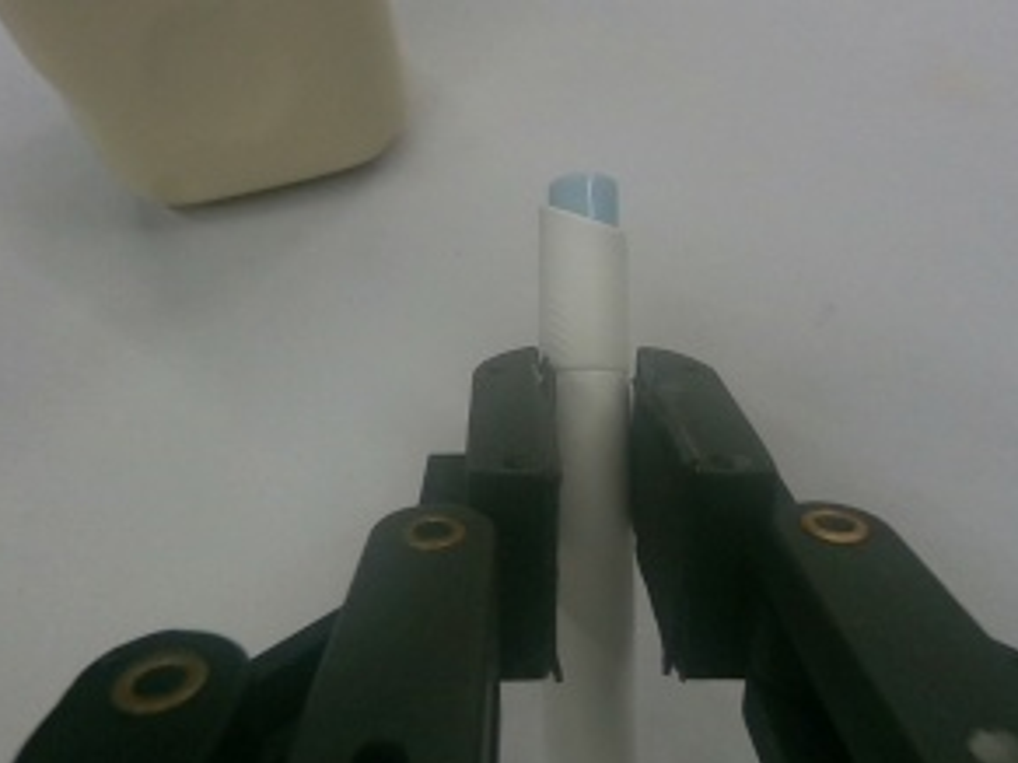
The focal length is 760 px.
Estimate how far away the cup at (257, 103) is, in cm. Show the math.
True size: about 7.6 cm
Edge pixels: (68, 103), (404, 103)
Apparent size = 404 - 68 = 336 px
Distance from the camera = focal length * true size / apparent size = 760 * 7.6 / 336 = 17.2 cm
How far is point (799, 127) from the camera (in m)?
0.210
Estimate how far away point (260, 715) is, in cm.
6.1
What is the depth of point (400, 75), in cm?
19.3
